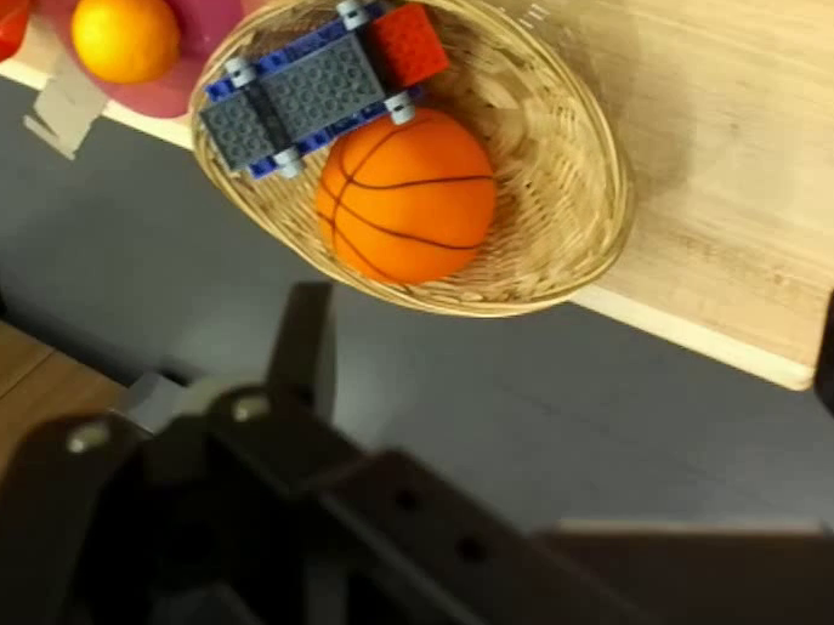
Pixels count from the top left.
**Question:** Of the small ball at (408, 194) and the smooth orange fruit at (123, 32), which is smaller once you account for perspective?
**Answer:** the smooth orange fruit

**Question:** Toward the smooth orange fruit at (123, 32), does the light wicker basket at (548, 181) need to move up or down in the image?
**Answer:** up

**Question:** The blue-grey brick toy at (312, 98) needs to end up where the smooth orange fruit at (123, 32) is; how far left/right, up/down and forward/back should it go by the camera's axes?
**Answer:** left: 11.1 centimeters, up: 4.7 centimeters and forward: 8.3 centimeters

